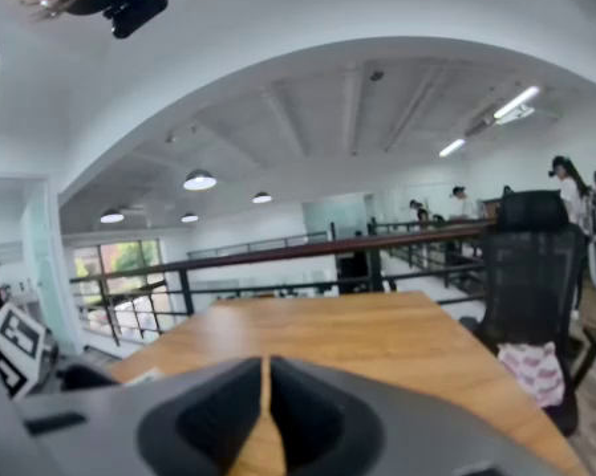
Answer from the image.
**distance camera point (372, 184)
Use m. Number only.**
6.80

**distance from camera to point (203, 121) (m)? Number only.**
3.56

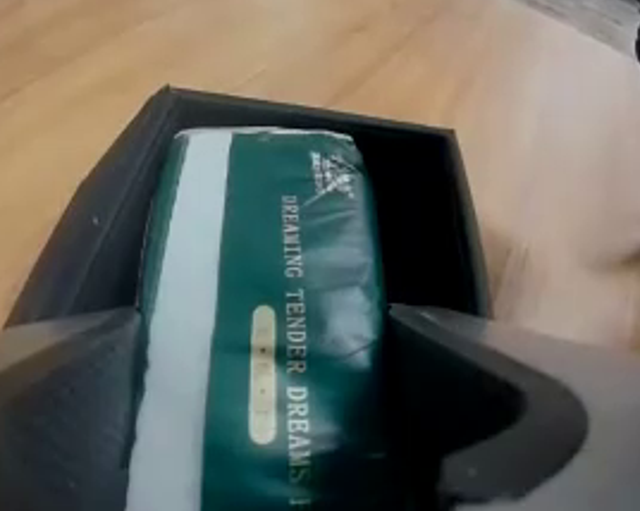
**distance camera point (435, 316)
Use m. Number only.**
0.09

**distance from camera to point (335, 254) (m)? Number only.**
0.09

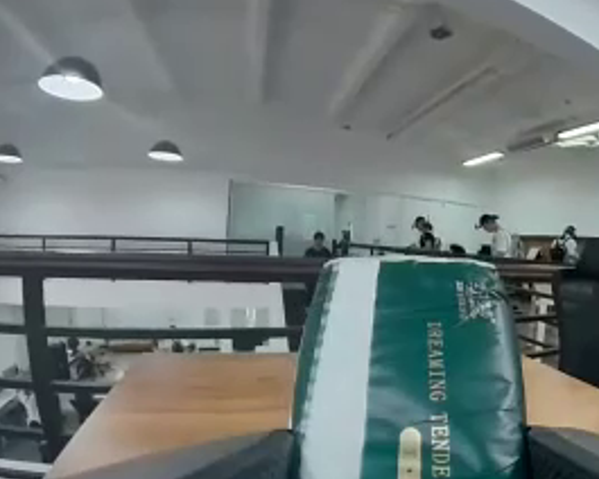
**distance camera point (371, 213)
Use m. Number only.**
7.19

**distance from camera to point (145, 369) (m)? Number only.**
0.77

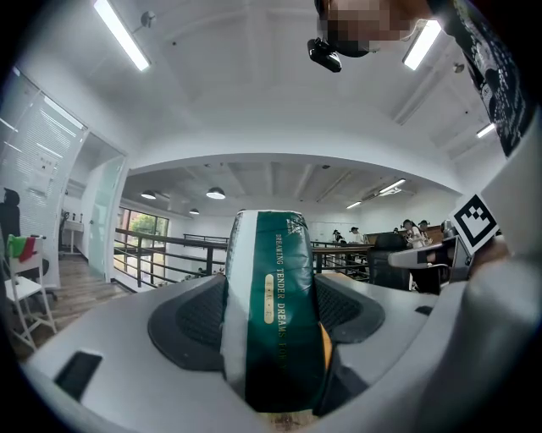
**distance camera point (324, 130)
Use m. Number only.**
1.65

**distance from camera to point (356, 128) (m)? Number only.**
1.65

